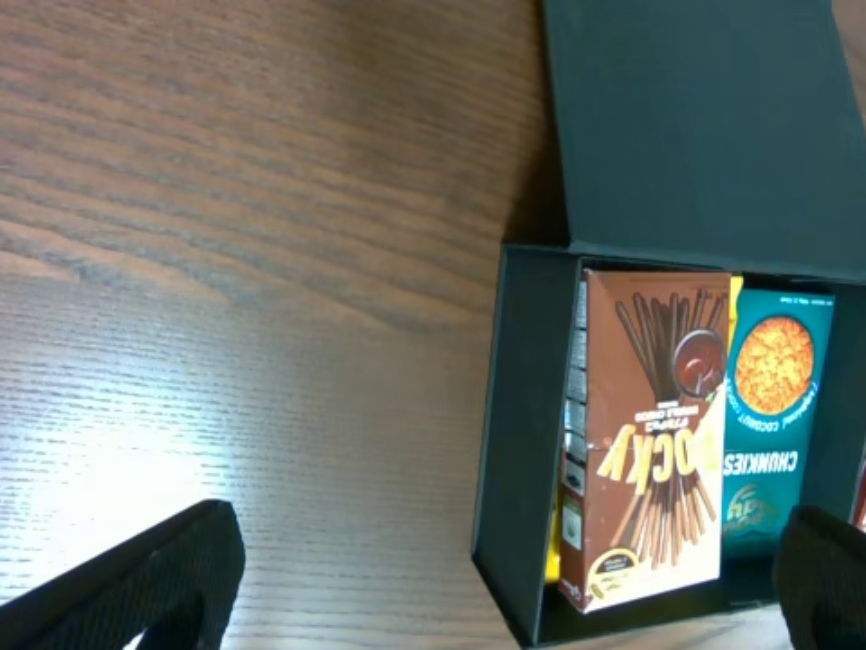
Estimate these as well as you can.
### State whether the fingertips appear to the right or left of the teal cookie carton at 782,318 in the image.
Left

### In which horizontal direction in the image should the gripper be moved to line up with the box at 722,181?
Right

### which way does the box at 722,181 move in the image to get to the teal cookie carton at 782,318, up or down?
Down

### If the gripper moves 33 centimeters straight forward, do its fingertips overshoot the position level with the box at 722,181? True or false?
True

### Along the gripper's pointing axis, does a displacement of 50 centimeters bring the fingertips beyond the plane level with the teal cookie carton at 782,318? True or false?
True

